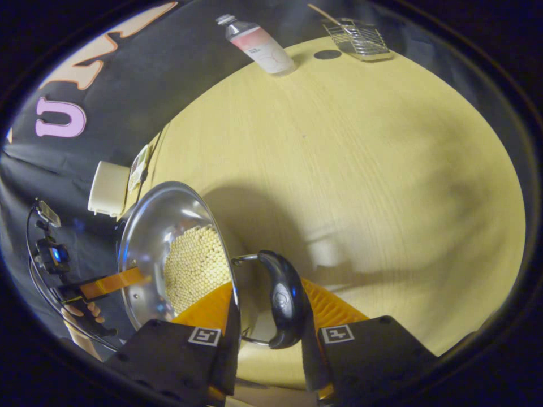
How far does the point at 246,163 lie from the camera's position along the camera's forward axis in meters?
0.25

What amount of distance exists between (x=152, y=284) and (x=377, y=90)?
481 millimetres

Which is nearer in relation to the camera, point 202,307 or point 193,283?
point 202,307

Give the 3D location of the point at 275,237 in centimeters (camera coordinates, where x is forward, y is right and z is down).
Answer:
(19.8, 0.5, 4.2)

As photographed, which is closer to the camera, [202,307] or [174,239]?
[202,307]

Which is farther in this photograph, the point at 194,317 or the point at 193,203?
the point at 193,203

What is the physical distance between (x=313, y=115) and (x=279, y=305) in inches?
9.16

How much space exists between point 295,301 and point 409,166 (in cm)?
16.7

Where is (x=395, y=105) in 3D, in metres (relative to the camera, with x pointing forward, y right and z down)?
(0.147, 0.149, -0.134)

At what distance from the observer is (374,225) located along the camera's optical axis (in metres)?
0.15

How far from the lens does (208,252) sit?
20.3cm

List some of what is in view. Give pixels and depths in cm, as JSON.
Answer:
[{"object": "pot", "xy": [153, 226], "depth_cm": 23.1}]

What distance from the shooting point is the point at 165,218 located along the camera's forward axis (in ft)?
0.74

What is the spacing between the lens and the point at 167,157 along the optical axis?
40.4 cm

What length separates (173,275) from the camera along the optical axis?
0.23 metres

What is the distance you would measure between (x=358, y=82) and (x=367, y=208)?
20.1cm

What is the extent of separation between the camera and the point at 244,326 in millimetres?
92

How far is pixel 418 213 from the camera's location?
0.415ft
